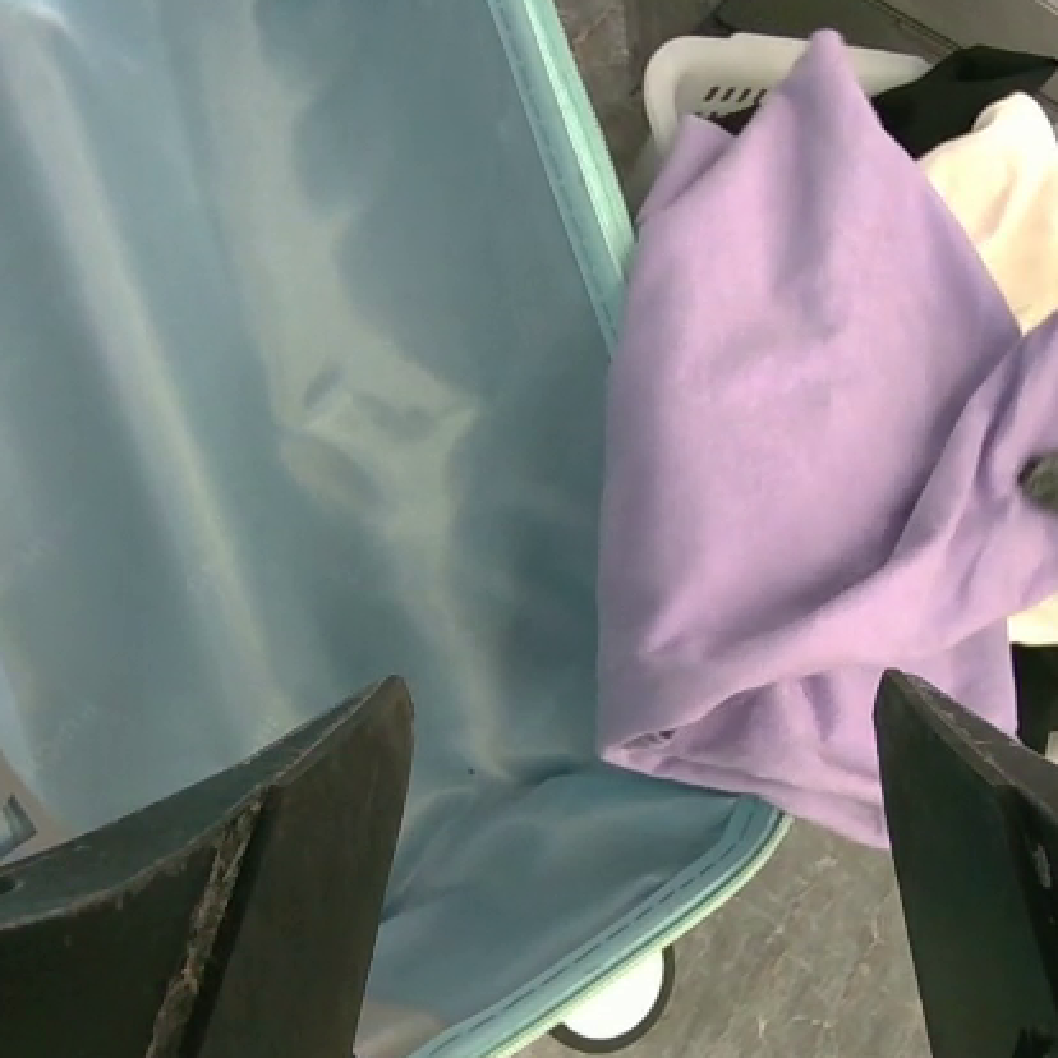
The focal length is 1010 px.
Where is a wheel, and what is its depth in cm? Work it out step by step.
Location: (624, 1010)
Edge pixels: (573, 1047), (673, 976)
Span in pixels = sqrt((673 - 573)^2 + (1047 - 976)^2) = 123 px
Physical span: about 4.3 cm
Distance = focal length * physical span / span in pixels = 1010 * 4.3 / 123 = 35.3 cm
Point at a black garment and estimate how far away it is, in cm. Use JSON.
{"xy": [936, 108], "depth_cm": 47.4}
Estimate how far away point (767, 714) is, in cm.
29.5
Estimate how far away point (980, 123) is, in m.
0.457
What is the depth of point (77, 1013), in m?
0.063
